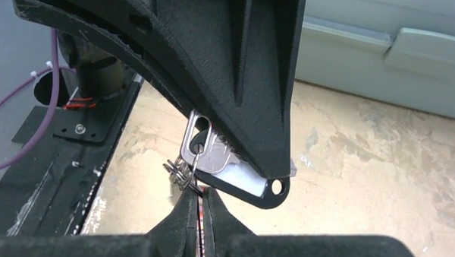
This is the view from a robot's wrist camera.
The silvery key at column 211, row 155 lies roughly 2.9 cm from the fingertips.
